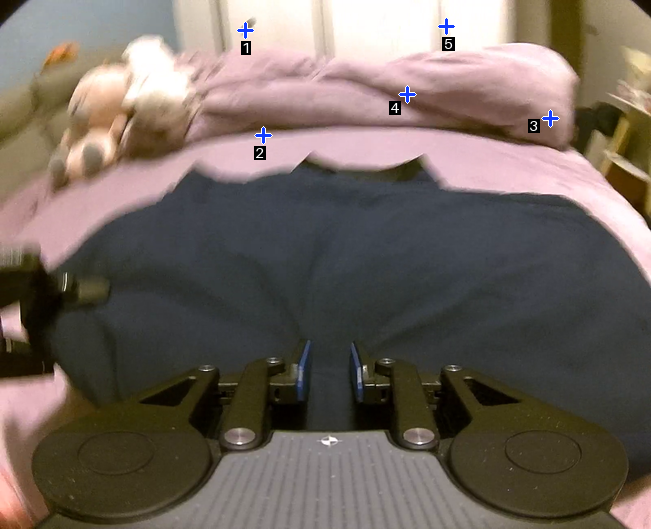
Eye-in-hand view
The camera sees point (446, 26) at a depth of 1369 millimeters.
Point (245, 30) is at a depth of 1634 millimeters.
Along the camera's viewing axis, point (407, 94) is 579 millimeters out.
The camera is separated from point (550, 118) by 470 millimeters.
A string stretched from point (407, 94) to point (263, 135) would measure 357 millimeters.
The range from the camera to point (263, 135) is 678 millimeters.
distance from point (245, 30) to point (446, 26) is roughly 1419 millimeters
